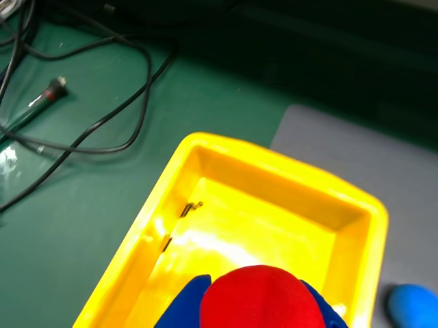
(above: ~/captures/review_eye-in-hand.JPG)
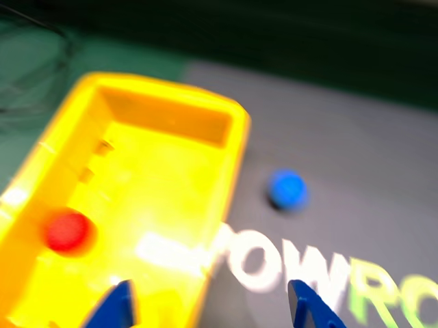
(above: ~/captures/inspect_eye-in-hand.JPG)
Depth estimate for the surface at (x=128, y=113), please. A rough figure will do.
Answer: 222 millimetres.
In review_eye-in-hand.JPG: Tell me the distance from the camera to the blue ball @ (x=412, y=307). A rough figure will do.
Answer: 146 millimetres.
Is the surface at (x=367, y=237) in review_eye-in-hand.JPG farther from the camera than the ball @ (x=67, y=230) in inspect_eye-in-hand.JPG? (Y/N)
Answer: N.
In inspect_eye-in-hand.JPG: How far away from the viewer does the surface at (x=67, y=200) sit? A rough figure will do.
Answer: 202 millimetres.
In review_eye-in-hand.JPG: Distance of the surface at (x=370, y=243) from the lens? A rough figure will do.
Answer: 141 millimetres.
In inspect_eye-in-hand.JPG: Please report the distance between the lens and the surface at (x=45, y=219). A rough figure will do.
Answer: 186 millimetres.
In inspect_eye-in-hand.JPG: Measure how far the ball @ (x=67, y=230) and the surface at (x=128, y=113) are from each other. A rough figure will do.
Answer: 111 millimetres.
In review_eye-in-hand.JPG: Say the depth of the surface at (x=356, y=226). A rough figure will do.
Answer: 158 millimetres.
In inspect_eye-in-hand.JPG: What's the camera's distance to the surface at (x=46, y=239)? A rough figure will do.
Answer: 184 millimetres.
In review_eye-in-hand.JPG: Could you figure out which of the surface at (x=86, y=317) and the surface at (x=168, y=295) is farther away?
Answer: The surface at (x=168, y=295).
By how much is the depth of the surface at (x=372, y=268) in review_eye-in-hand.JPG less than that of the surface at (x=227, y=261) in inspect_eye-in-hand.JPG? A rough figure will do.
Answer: 57 millimetres.
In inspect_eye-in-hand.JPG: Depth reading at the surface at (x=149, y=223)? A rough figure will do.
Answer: 201 millimetres.
